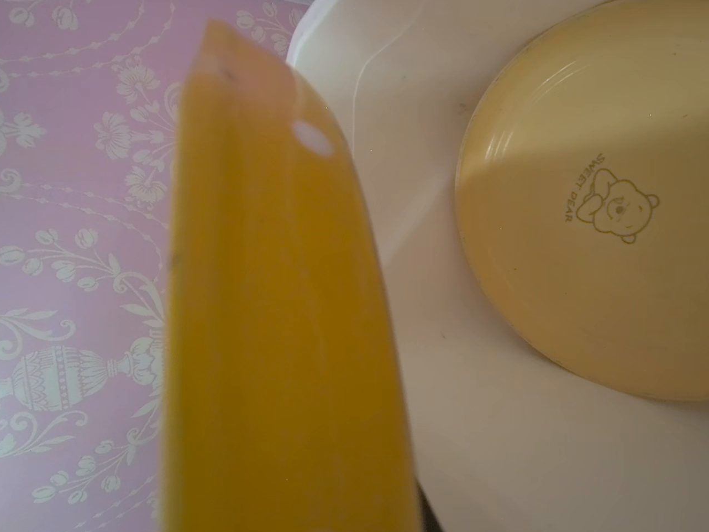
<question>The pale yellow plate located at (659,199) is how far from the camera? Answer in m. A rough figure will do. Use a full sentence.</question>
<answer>Relative to the camera, the pale yellow plate located at (659,199) sits at a depth of 0.21 m.</answer>
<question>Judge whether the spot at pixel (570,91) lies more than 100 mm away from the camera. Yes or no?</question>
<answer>yes</answer>
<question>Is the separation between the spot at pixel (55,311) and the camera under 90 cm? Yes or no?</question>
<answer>yes</answer>
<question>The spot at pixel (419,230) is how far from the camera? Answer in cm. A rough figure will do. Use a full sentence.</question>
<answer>The depth of the spot at pixel (419,230) is 29 cm.</answer>
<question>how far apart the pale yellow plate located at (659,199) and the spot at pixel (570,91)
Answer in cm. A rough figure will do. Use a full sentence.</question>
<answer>From the pale yellow plate located at (659,199) to the spot at pixel (570,91) it is 7 cm.</answer>
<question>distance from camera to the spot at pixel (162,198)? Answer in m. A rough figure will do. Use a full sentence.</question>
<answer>The distance between the lens and the spot at pixel (162,198) is 0.47 m.</answer>
